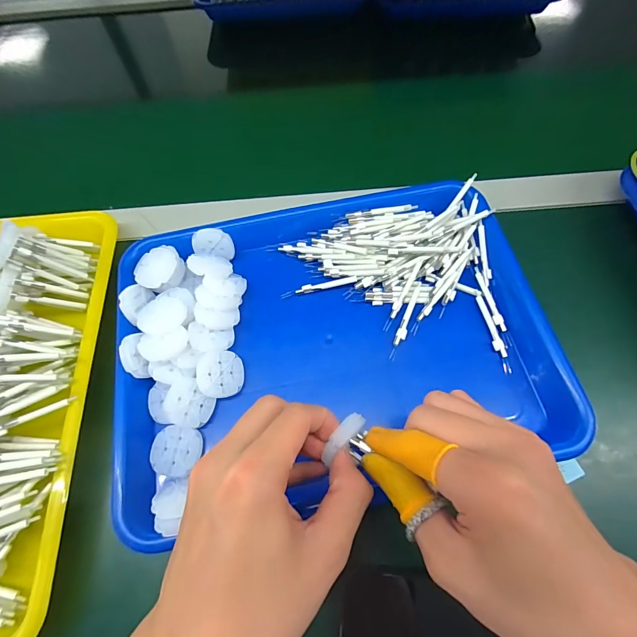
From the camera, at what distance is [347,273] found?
32.1cm

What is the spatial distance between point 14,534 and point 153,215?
27.9 centimetres

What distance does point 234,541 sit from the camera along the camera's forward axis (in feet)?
0.50

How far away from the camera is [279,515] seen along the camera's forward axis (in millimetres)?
159

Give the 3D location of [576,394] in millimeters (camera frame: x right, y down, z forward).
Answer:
(185, 54, 263)

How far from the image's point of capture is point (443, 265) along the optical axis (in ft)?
1.05

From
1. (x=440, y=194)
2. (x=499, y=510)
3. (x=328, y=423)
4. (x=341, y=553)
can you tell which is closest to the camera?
(x=499, y=510)

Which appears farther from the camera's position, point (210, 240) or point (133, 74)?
point (133, 74)

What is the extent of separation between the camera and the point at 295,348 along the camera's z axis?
12.00 inches

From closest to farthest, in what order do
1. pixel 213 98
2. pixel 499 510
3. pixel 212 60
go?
pixel 499 510 → pixel 212 60 → pixel 213 98

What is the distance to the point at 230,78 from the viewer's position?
0.61 meters

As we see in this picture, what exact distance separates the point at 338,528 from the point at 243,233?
0.818ft

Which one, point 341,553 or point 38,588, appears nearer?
point 341,553

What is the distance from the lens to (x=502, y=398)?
0.940 ft

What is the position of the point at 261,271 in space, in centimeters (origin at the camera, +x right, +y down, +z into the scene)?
(-5.1, -4.3, 33.3)

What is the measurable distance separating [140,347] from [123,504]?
0.346ft

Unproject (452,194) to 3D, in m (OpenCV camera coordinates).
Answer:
(0.124, -0.115, 0.341)

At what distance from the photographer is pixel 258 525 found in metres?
0.15

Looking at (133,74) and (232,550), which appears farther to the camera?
(133,74)

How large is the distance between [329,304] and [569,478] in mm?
220

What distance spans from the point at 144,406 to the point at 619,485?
34.9cm

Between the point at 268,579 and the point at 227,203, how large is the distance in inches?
14.21

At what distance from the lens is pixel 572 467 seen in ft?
0.87
